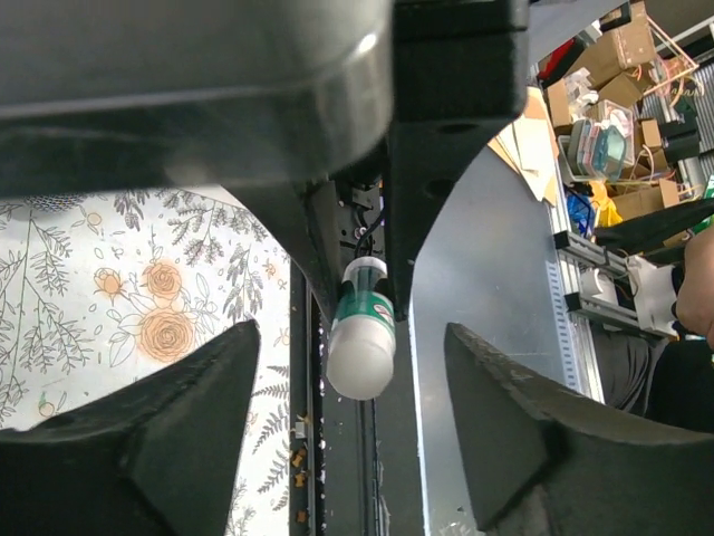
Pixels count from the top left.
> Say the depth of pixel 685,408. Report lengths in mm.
919 mm.
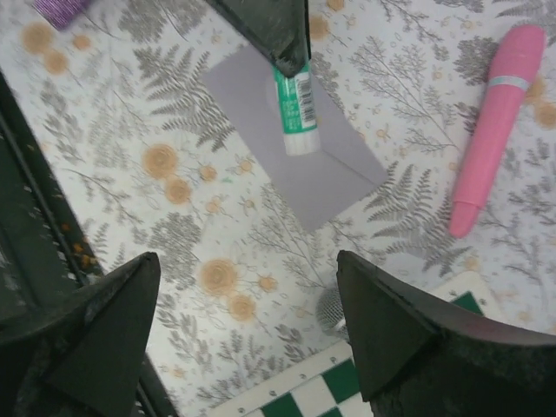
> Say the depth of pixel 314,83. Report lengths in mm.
437 mm.
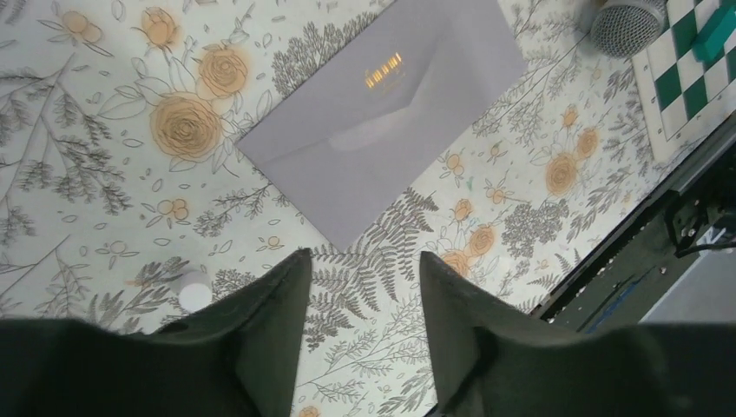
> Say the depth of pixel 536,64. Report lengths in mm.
317 mm.
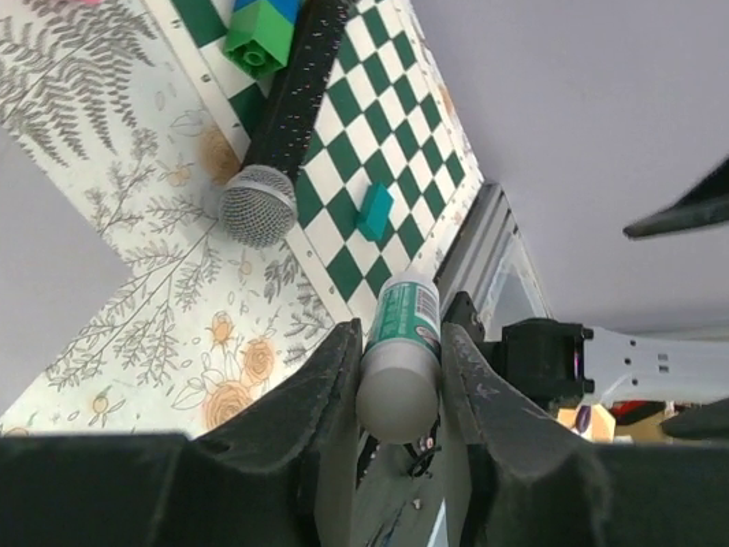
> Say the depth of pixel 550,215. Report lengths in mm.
802 mm.
